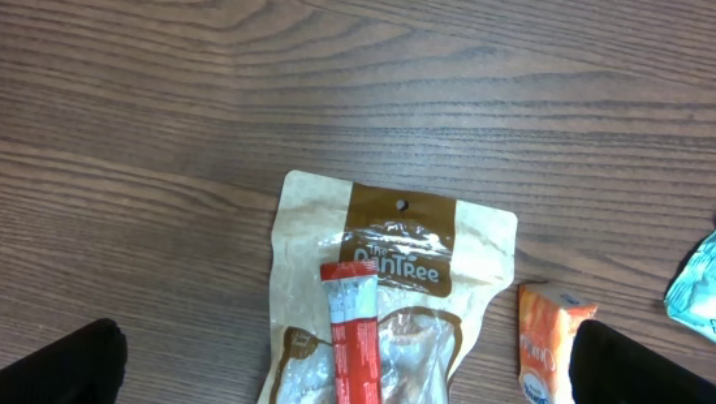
The spot at (x=24, y=381) and the spot at (x=64, y=142): which one is nearer to the camera? Answer in a sentence. -> Of the two, the spot at (x=24, y=381) and the spot at (x=64, y=142), the one nearest the camera is the spot at (x=24, y=381).
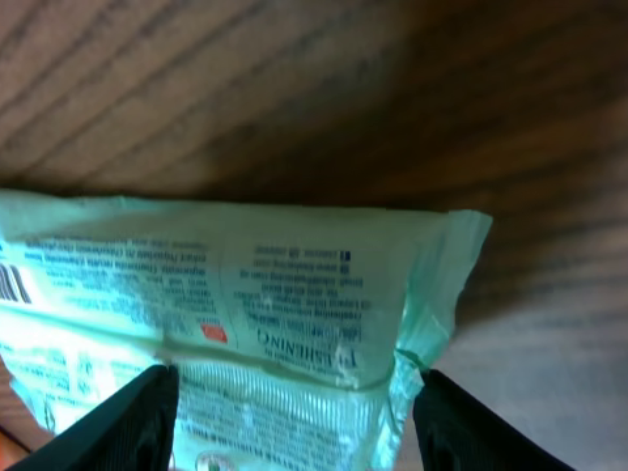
The spot at (x=85, y=132) and the spot at (x=510, y=85): which one is nearer to the camera? Answer in a sentence. -> Of the two, the spot at (x=85, y=132) and the spot at (x=510, y=85), the one nearest the camera is the spot at (x=510, y=85).
